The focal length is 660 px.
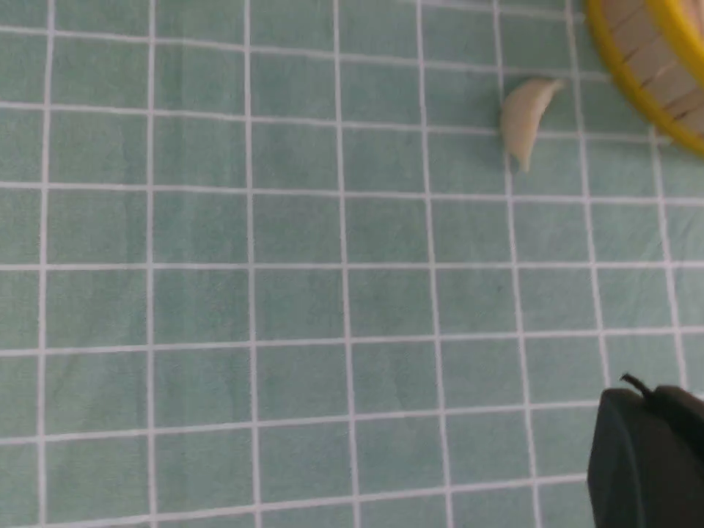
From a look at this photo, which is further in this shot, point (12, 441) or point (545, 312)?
point (545, 312)

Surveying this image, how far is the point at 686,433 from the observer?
0.096m

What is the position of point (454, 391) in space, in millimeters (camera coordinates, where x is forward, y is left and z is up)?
(357, -56, -70)

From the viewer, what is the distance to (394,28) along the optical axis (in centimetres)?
40.6

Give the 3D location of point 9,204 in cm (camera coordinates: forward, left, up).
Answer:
(33.4, 16.7, 2.9)

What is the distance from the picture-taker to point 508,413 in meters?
0.361

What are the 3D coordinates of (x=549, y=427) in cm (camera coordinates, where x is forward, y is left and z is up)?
(36.4, -11.0, -9.1)

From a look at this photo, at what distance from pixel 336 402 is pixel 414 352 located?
2.00 inches

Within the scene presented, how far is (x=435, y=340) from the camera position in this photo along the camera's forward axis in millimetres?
362

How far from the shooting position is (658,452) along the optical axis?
0.092m

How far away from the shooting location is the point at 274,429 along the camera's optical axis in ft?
1.100

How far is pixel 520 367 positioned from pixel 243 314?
156 millimetres

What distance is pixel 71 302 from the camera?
33.0 cm

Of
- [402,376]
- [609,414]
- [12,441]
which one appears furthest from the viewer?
[402,376]

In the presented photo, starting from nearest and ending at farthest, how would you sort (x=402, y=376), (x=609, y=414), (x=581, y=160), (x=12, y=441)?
(x=609, y=414), (x=12, y=441), (x=402, y=376), (x=581, y=160)

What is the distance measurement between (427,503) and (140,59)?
28.1cm

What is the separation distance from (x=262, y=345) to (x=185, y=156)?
10.9cm

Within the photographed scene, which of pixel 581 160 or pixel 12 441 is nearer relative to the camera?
pixel 12 441

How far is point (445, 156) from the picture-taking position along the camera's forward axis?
1.283 ft

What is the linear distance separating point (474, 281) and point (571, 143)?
0.115 meters

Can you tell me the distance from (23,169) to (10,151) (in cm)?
1.1

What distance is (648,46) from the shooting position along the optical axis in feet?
1.209

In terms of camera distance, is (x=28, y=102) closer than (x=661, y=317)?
Yes
